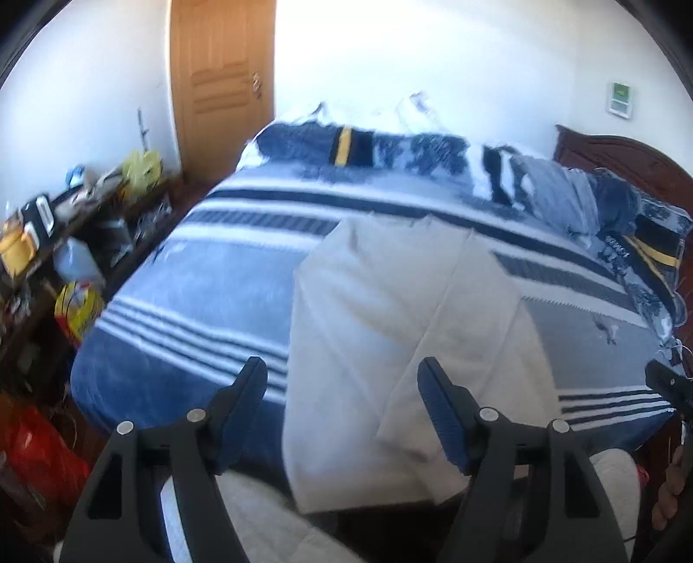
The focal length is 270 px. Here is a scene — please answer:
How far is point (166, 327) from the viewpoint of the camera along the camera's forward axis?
38.7 cm

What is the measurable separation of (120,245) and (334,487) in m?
1.621

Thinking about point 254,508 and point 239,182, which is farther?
point 239,182

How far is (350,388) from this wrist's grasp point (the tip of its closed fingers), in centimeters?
23.2

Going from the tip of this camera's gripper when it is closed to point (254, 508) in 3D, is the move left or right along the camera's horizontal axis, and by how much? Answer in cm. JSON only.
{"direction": "left", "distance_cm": 8.3}

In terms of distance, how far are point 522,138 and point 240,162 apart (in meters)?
2.045

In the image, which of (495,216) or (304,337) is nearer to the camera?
(304,337)

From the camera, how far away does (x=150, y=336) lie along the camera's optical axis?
0.368m

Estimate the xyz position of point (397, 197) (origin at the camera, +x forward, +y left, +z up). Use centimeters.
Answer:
(80.1, -17.3, 29.6)

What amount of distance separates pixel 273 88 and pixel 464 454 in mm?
2226

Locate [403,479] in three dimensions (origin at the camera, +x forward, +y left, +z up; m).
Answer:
(0.255, -0.072, -0.227)

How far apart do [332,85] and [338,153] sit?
106.3 cm

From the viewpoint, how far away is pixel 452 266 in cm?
53.2

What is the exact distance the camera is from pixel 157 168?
114.7cm

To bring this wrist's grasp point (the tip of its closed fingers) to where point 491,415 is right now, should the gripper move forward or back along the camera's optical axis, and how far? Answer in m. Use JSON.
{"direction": "back", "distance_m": 0.057}

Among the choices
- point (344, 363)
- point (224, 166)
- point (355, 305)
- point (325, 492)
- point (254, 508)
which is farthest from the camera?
point (224, 166)

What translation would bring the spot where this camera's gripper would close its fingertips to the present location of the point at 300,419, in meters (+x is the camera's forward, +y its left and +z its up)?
(0.174, 0.054, -0.128)

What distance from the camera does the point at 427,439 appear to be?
27.9cm

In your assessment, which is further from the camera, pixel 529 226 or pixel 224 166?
pixel 224 166

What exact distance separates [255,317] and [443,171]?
923 mm

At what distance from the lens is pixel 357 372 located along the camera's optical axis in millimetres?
350

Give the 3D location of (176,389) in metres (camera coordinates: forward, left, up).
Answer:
(0.310, 0.240, -0.143)

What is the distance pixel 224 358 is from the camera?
0.360 meters

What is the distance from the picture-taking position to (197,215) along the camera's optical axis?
69.9cm

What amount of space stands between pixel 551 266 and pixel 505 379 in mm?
490

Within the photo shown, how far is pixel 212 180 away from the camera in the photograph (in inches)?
83.91

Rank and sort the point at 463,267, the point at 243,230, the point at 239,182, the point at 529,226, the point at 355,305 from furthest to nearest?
the point at 239,182 → the point at 529,226 → the point at 243,230 → the point at 463,267 → the point at 355,305
